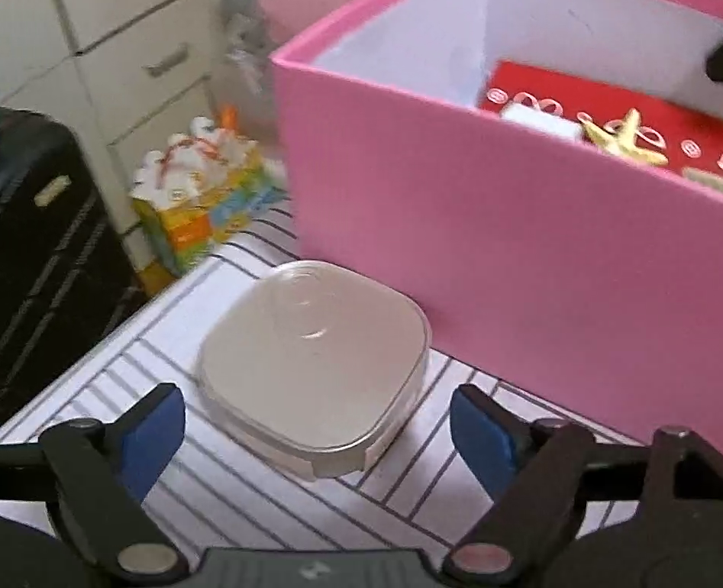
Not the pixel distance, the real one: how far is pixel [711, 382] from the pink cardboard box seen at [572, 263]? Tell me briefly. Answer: Best guess: 6.6cm.
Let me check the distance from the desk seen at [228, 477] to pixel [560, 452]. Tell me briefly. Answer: My estimate is 14.5cm.
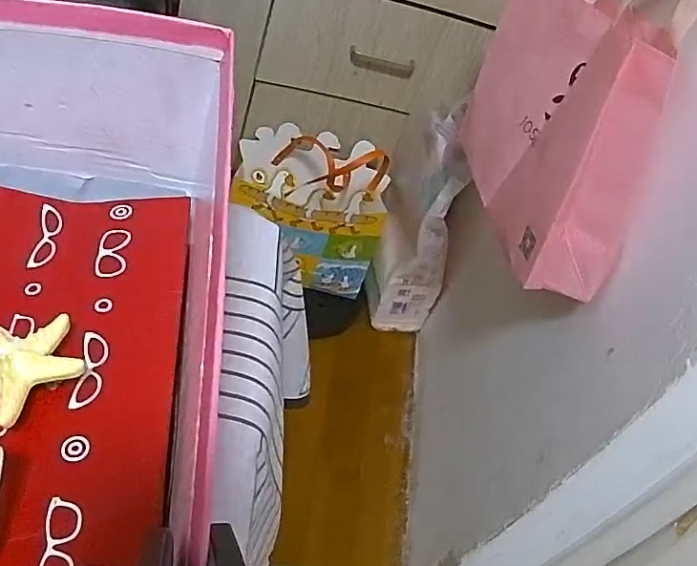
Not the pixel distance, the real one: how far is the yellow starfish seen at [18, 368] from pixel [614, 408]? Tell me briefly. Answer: Best guess: 54.9cm.
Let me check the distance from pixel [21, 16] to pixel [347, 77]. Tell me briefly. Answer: My estimate is 88.7cm.
